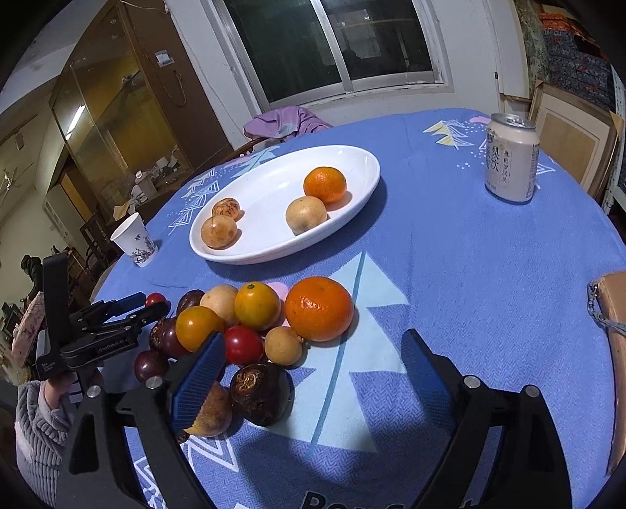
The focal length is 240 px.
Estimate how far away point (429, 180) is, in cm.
26.4
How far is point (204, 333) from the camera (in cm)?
15.4
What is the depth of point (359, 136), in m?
0.423
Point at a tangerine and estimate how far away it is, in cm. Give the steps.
Pixel: (318, 306)
Opposite edges: (294, 285), (342, 333)
Size in pixels = √((342 − 294)² + (333 − 285)²) = 68 px
Real size ≈ 4.5 cm
Distance = focal length × real size ÷ size in pixels = 240 × 4.5 ÷ 68 = 15.9 cm
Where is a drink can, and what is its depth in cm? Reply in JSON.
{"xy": [503, 161], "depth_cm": 17.1}
